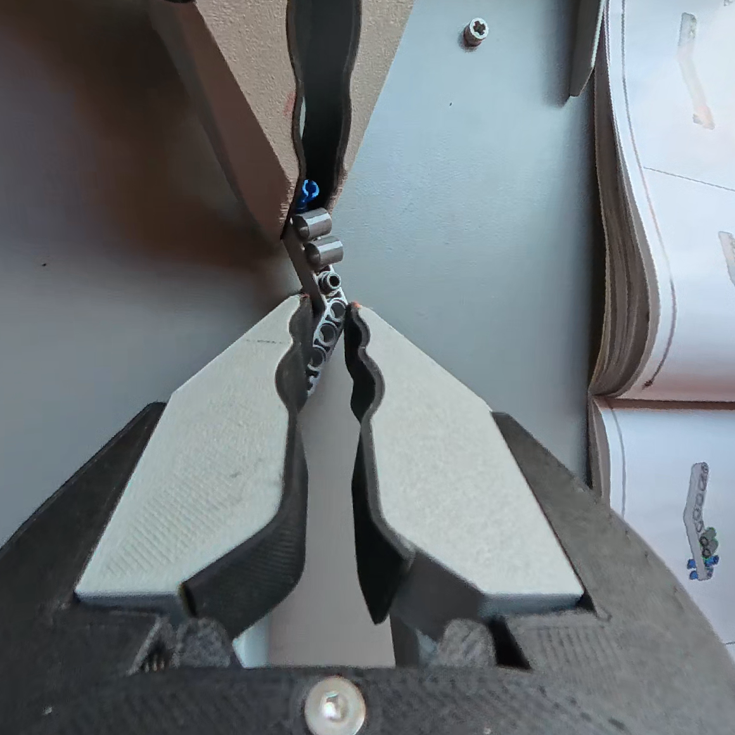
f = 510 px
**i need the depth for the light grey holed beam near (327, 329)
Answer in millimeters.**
143 mm

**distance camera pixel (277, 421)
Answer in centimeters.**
9.3 cm

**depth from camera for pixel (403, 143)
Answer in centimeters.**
17.0 cm

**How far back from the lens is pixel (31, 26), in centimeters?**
13.0 cm

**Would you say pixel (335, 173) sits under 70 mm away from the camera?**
no

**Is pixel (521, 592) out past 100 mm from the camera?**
no

